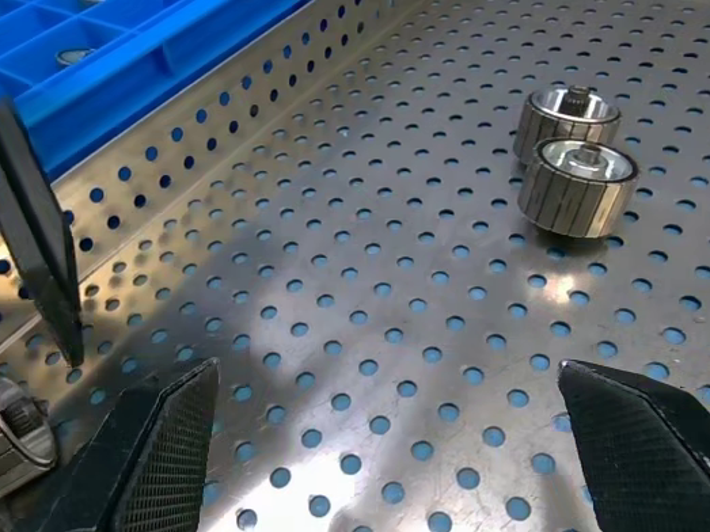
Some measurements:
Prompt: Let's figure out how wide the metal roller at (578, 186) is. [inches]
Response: about 1.3 in

